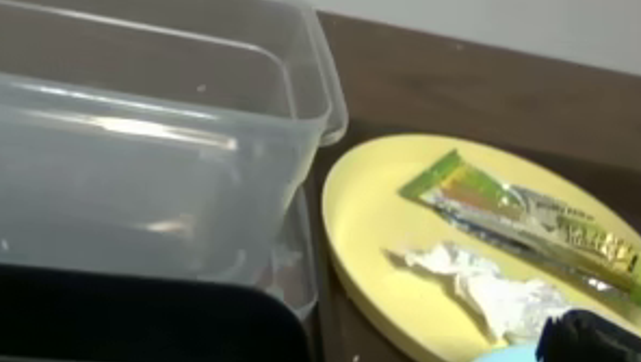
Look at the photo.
Operator: For pixel (481, 207) and pixel (295, 109), whose distance to the camera is larger?
A: pixel (295, 109)
B: pixel (481, 207)
Robot: B: pixel (481, 207)
Operator: Which is the more faraway one, pixel (364, 326) or pixel (92, 163)?
A: pixel (92, 163)
B: pixel (364, 326)
Robot: B: pixel (364, 326)
Operator: Is pixel (483, 220) more than 10in from where the picture was taken?
A: Yes
B: No
Robot: A: Yes
Operator: How far does pixel (315, 319) lie from the point of view of this shot?
A: 3.1in
B: 12.9in
C: 8.0in
D: 5.0in
Robot: B: 12.9in
Operator: What distance is pixel (429, 252) from the camera at?
A: 7.9in
B: 15.0in
Robot: B: 15.0in
Operator: How long would a straight line from pixel (481, 207) to pixel (315, 319) be?
A: 1.7in
B: 3.0in
C: 1.0in
D: 5.4in
Robot: D: 5.4in
Operator: Next, the distance between pixel (364, 326) and pixel (295, 109).
A: 6.8in
B: 11.4in
C: 2.4in
D: 4.1in
Robot: D: 4.1in
